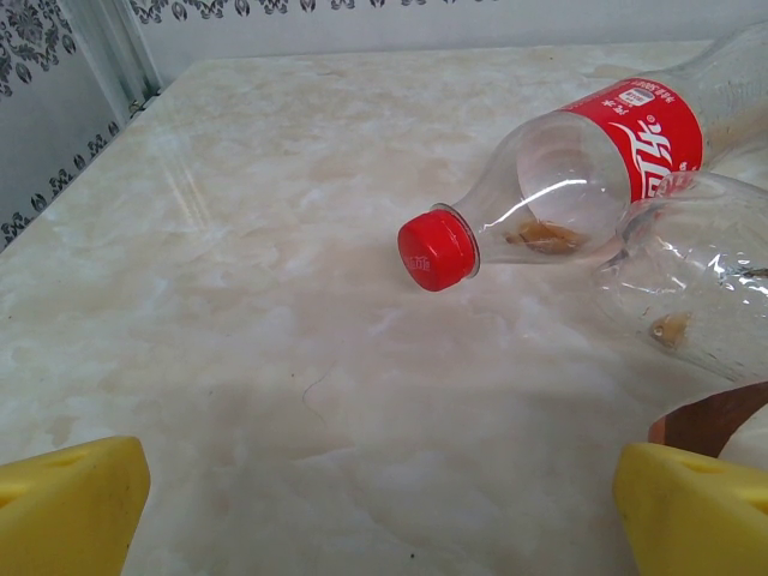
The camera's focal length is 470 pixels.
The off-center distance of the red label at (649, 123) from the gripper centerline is 4.2 in right.
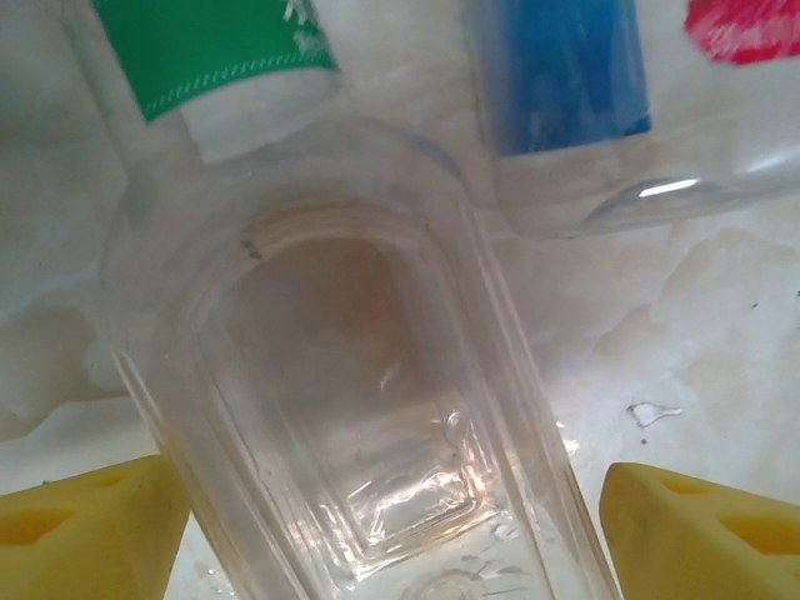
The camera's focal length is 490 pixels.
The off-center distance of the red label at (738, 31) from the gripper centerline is 1.8 in right.
